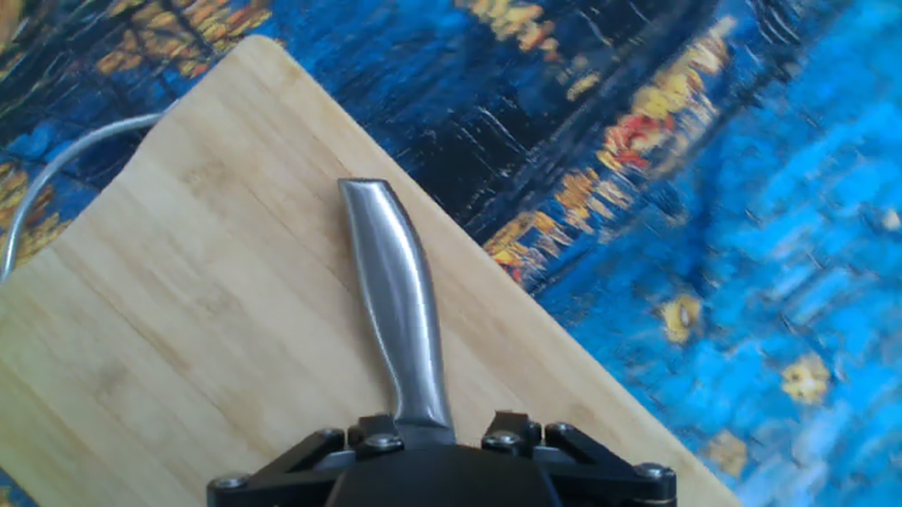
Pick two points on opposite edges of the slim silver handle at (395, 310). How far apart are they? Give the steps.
Real size ≈ 3.0 cm
Edge pixels: (369, 316), (434, 303)
Size in the image = √((434 − 369)² + (316 − 303)²) = 66 px
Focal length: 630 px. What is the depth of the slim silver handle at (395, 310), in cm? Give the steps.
Distance from the camera = focal length × real size / size in the image = 630 × 3.0 / 66 = 28.6 cm
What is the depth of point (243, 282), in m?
0.30
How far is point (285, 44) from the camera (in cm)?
31.5
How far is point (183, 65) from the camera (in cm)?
31.6
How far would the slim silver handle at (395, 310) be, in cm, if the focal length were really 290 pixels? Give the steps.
Distance from the camera = focal length × real size / size in the image = 290 × 3.0 / 66 = 13.2 cm
